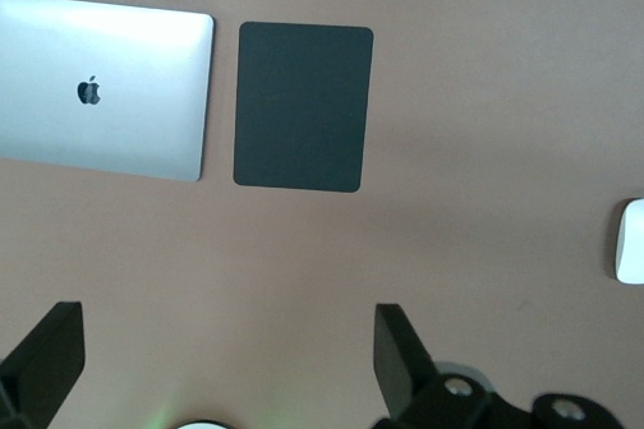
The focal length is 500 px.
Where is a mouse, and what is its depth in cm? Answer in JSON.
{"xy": [639, 239], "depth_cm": 61.0}
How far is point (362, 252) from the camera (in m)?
0.66
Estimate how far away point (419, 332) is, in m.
0.67
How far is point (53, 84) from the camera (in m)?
0.63
